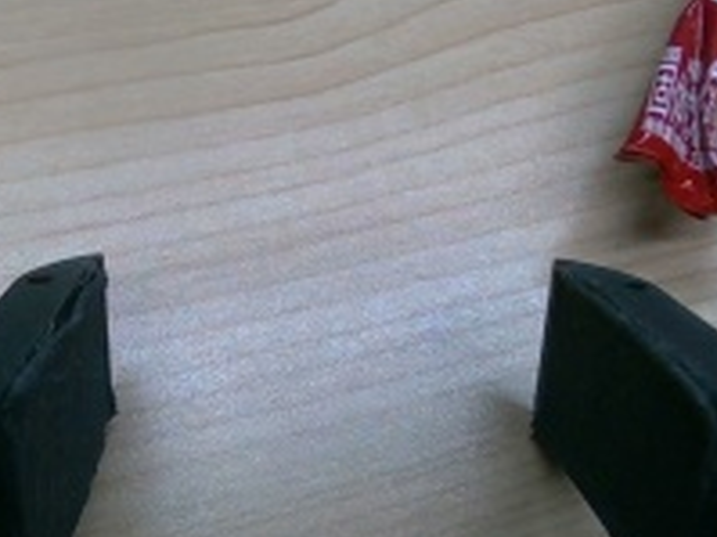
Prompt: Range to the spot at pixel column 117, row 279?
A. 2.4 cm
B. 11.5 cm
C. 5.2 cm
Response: B. 11.5 cm

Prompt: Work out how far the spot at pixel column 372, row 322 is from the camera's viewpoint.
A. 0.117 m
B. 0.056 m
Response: A. 0.117 m

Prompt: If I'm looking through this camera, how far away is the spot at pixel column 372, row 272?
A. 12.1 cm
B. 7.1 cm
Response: A. 12.1 cm

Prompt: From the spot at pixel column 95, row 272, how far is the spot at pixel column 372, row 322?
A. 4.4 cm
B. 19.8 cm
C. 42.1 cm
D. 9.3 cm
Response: A. 4.4 cm

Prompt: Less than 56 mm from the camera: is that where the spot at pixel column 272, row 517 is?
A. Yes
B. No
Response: B. No

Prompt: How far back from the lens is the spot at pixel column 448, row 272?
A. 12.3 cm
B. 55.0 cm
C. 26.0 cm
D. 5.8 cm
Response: A. 12.3 cm

